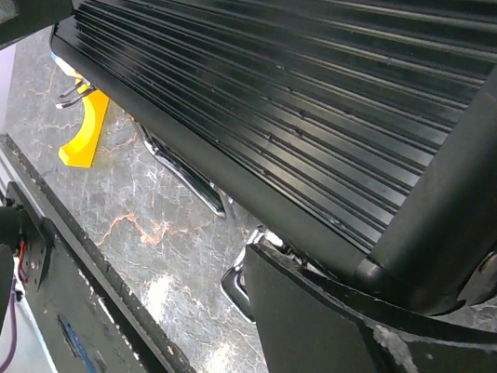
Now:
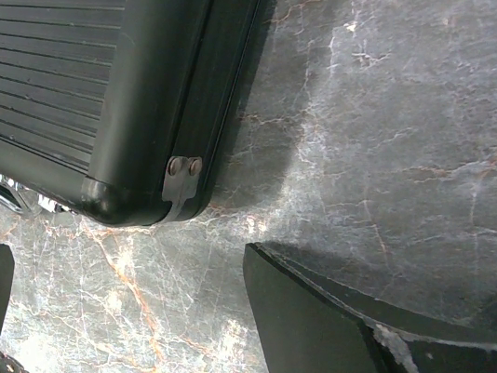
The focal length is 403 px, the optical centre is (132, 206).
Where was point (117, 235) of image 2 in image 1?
hidden
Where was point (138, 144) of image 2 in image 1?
[455, 237]
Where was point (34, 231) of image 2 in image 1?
[230, 236]
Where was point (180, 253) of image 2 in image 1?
hidden
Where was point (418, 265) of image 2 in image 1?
out of view
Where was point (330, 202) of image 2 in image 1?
out of view
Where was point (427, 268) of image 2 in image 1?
out of view
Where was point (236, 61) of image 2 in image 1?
out of view
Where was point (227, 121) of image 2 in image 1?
out of view
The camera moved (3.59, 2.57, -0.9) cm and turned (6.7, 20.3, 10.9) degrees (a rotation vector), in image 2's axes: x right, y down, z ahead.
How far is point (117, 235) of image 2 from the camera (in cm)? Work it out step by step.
Match in image 1: hidden, so can't triangulate
Depth by eye: about 19.6 cm
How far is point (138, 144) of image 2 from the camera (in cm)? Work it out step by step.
Match in image 1: (455, 237)
Lens distortion: small
Without the rotation = (455, 237) rotated by (-6.7, -20.3, -10.9) degrees = (272, 236)
Parallax in x = 272 - 138 = 134 px
Pixels from centre = 272 - 132 = 140 px
Depth = (focal length * move right - pixels from centre * move ahead) / parallax = (403 * 3.59 - 140 * (-0.9)) / 134 = (1446.77 - (-126)) / 134 = 1572.77 / 134 = 11.7 cm
